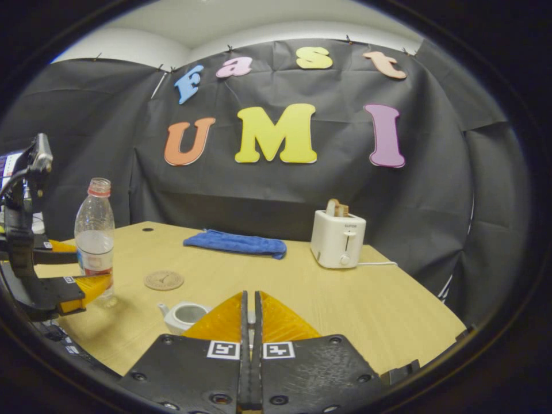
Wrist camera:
In three-dimensional space, how far apart are the surface at 333,311 and the surface at 182,262? Answer in inches. No need to be exact. Reply in plain English. Answer: Estimated: 16 inches.
In the actual world, the surface at 158,163 is how far from the surface at 214,103? Answer in inches. No need to be exact. Reply in plain English. Answer: It's about 21 inches.
Say how far the surface at 395,313 is from the surface at 372,158. Answer in inches. No need to be exact. Reply in plain English. Answer: 24 inches or so.
What's the camera's distance to the surface at 158,163? Answer in inches. No need to be exact. Reply in plain English. Answer: Approximately 39 inches.
How far into the scene is the surface at 395,313, counting from the camera? Answer in inches. No need to be exact. Reply in plain English. Answer: The surface at 395,313 sits about 10 inches away.
The surface at 372,158 — depth? Answer in inches. No need to be exact. Reply in plain English. Answer: I'd estimate 26 inches.
So how far away from us is the surface at 182,262 in this picture? Answer in inches. No need to be exact. Reply in plain English. Answer: That's 18 inches.
Please tell me the depth of the surface at 214,103 as seen from the camera. Answer in inches. No need to be exact. Reply in plain English. Answer: Maybe 36 inches.
